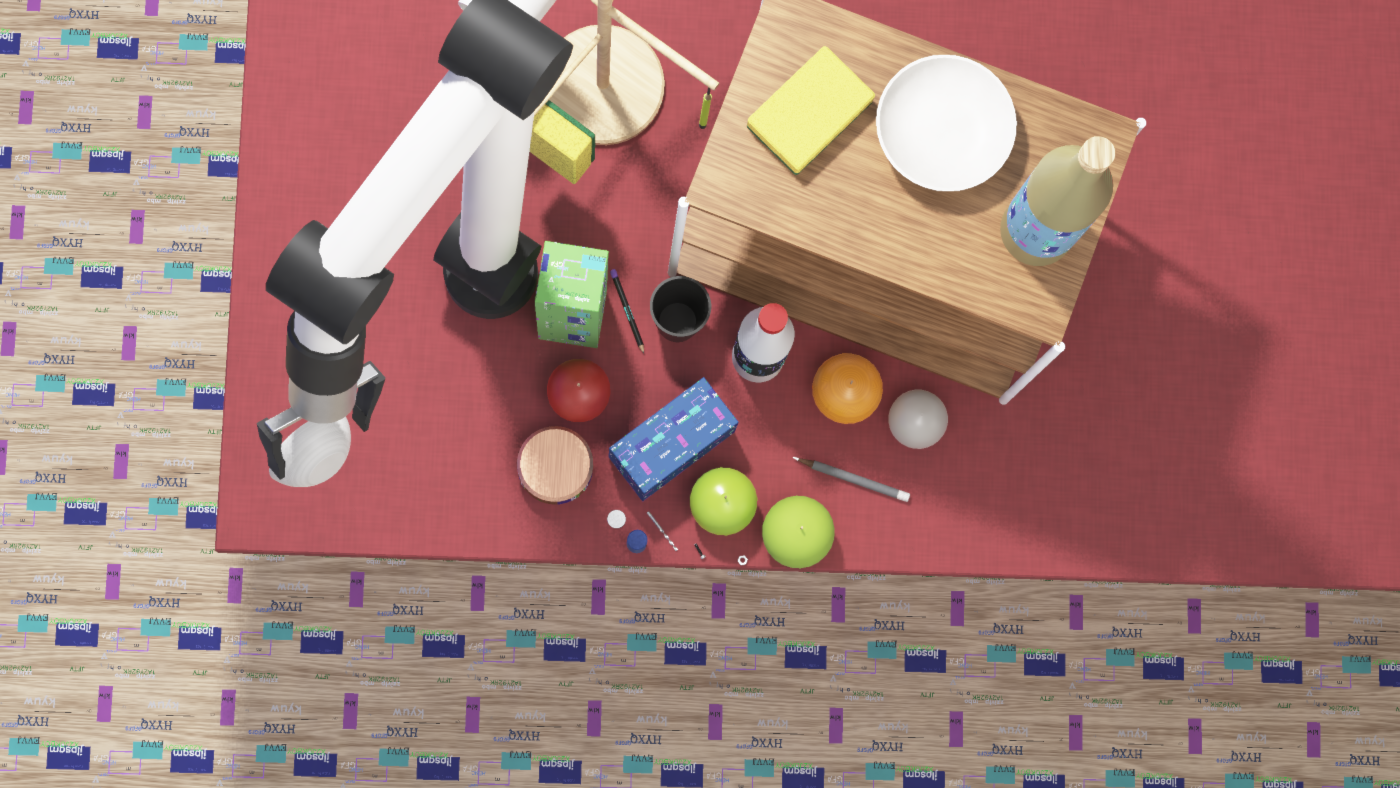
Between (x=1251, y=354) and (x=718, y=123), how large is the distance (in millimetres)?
737

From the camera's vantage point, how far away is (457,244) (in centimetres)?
265.8

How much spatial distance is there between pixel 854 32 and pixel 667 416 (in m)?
0.48

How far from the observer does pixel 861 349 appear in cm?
280.6

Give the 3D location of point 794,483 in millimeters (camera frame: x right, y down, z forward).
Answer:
(107, 101, 2777)

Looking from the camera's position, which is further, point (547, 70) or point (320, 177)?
point (320, 177)

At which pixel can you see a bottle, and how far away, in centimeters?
[763, 343], 262.7 centimeters

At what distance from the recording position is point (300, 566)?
3.48 m

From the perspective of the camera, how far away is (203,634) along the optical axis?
3.46m

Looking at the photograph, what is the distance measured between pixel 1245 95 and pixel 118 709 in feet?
5.74

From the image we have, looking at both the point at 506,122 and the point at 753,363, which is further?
the point at 753,363

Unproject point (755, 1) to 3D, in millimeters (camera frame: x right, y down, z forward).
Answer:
(65, -459, 2868)

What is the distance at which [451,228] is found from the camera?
2657 mm

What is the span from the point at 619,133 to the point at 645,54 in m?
0.10

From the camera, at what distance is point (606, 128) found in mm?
2820

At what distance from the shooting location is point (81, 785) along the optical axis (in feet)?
11.22

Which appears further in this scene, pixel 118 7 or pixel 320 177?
pixel 118 7

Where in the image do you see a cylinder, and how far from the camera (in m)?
[637, 541], 2.719 m

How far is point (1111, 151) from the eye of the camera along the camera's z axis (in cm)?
219.5
